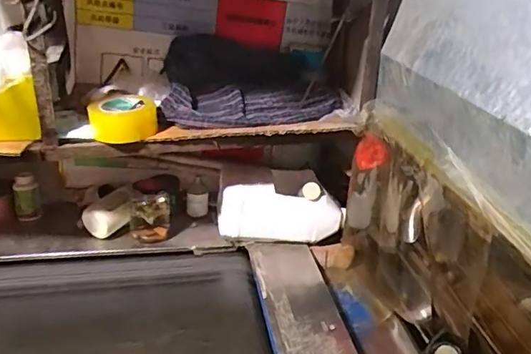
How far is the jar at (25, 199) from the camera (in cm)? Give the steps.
Opposite edges: (23, 172), (30, 220)
Real size: about 11.0 cm
Apparent size = sqrt((30 - 23)^2 + (220 - 172)^2) = 49 px
Focal length: about 490 px
Depth = focal length * real size / apparent size = 490 * 11.0 / 49 = 110.0 cm
